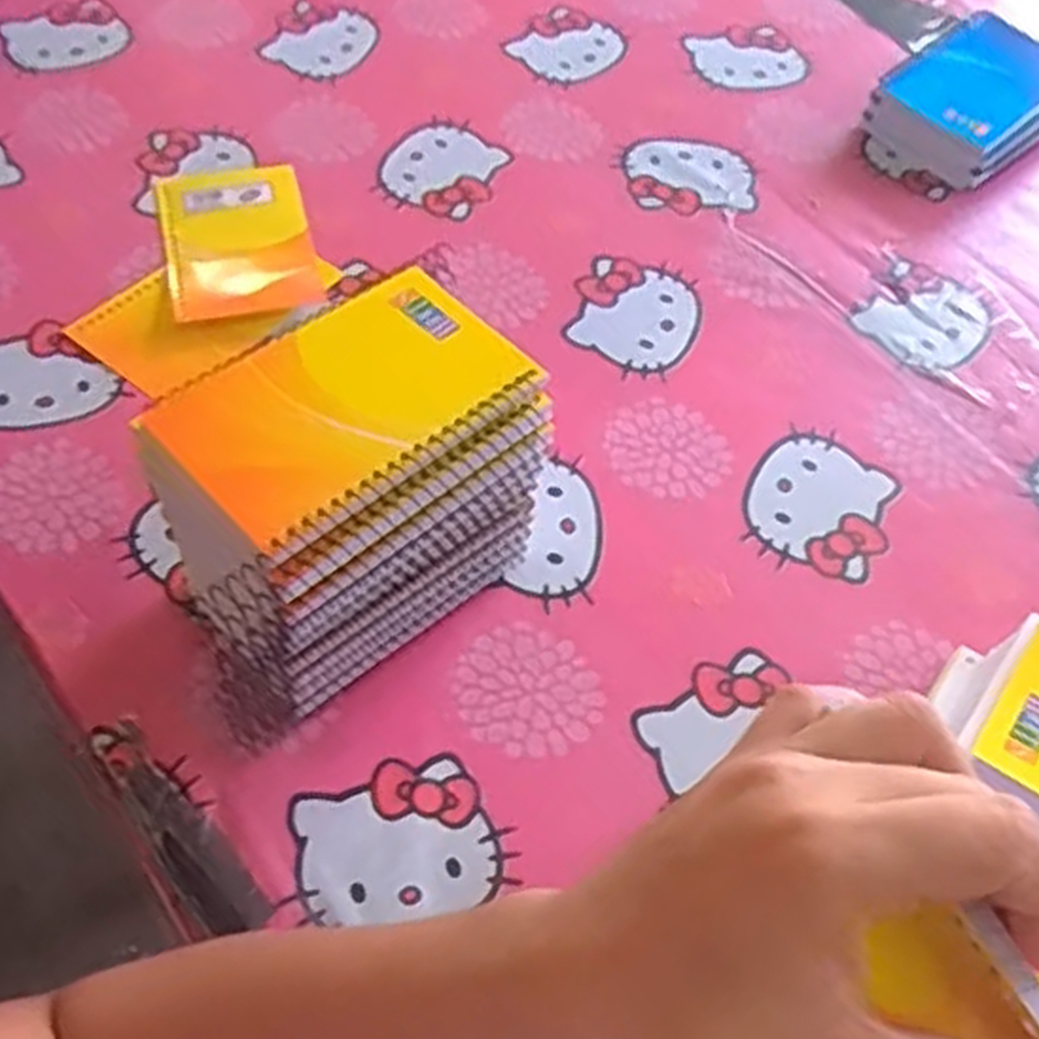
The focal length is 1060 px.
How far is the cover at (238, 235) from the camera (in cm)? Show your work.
Endpoints: (163, 253), (310, 229)
True size ≈ 8.4 cm
Apparent size = √((310 − 163)² + (253 − 229)²) = 149 px
Distance = focal length × true size ÷ apparent size = 1060 × 8.4 ÷ 149 = 59.8 cm
